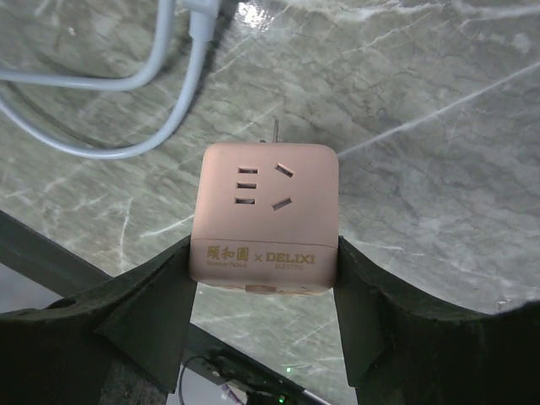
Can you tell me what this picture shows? A pink cube-shaped power socket adapter sits between two black gripper fingers above a grey marbled surface, with a pale cable lying nearby.
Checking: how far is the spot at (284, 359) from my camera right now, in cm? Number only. 38.3
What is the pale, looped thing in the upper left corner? It is a light blue-grey cable with a plug or connector at its end.
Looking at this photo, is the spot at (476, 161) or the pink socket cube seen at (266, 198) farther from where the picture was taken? spot at (476, 161)
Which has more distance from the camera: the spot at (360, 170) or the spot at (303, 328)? spot at (303, 328)
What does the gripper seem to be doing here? It seems to be grasping or holding a pink power adapter, perhaps to pick it up or put it down.
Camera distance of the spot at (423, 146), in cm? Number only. 17.7
